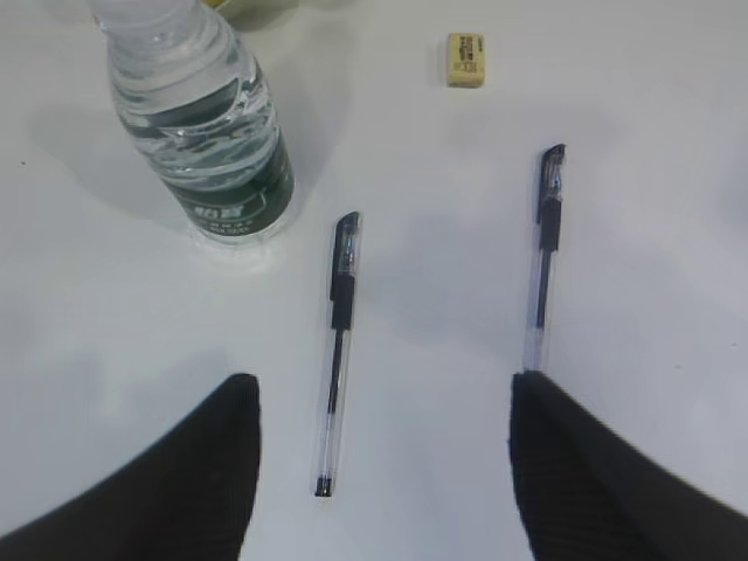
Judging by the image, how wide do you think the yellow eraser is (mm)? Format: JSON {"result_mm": 24}
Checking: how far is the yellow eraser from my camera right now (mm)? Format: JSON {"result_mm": 357}
